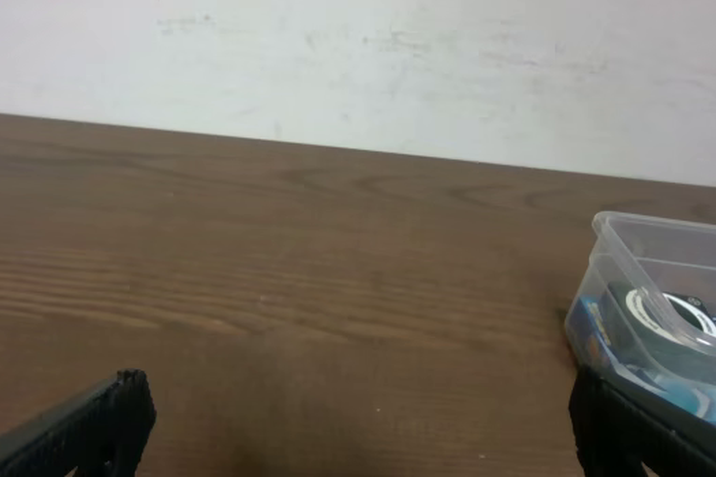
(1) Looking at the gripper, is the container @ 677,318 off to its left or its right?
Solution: Confirmed: right.
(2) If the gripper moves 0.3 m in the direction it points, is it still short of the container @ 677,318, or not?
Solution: nope
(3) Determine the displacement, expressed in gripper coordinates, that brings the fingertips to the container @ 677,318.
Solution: It's 0.178 m right, 0.075 m down and 0.124 m forward.
